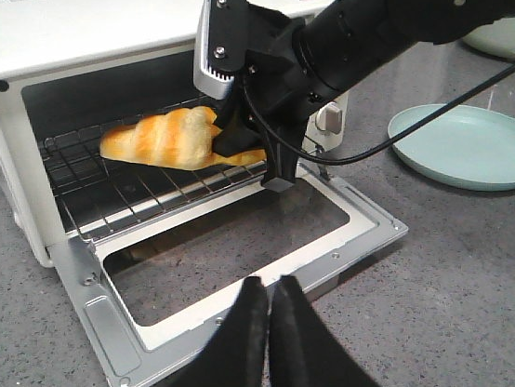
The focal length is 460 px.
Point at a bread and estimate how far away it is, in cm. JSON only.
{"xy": [175, 139], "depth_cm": 40.5}
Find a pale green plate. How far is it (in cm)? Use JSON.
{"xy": [475, 148], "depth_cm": 61.0}
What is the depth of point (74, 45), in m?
0.340
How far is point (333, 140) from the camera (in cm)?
55.2
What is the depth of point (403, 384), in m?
0.344
